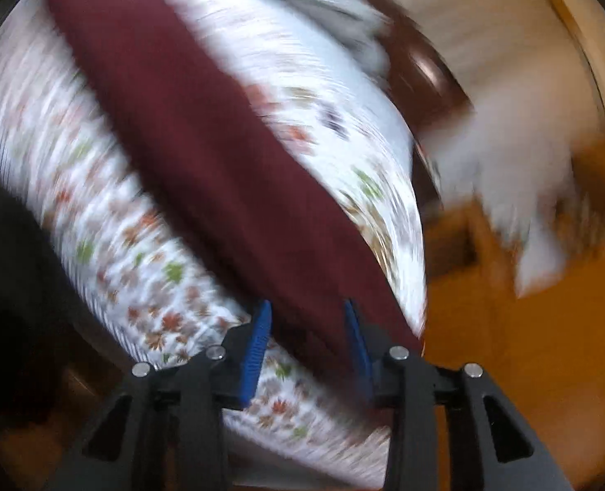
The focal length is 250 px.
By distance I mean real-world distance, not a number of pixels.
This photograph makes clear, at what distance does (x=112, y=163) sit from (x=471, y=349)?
57.32 inches

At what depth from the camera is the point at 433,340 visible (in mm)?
1239

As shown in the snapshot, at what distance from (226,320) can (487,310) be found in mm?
1460

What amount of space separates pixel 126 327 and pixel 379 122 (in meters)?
0.964

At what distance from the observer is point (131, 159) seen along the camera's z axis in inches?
5.37

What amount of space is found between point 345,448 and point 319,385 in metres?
0.092

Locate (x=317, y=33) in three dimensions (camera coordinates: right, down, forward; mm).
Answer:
(66, -1011, 894)

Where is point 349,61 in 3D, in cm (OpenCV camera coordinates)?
(23.9, -95.6, 104.9)

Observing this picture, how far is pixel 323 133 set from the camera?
1.197ft

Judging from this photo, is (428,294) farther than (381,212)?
Yes

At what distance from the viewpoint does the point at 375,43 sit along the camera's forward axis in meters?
1.172

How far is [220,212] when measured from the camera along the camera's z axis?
0.153 meters

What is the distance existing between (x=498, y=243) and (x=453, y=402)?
1.809 m

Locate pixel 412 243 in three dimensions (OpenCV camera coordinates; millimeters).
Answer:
(220, -3, 476)

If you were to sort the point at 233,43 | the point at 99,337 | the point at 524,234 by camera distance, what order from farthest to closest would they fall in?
the point at 524,234
the point at 233,43
the point at 99,337

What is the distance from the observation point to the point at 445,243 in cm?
187.8

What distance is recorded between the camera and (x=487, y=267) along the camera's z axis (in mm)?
1296

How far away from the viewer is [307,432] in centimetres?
16.8

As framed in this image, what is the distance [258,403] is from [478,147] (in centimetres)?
231.7

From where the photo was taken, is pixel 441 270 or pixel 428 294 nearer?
pixel 428 294

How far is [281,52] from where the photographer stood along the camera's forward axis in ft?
1.382

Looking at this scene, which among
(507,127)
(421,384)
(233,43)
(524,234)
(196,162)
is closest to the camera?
(421,384)

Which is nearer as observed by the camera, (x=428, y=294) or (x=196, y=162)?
(x=196, y=162)
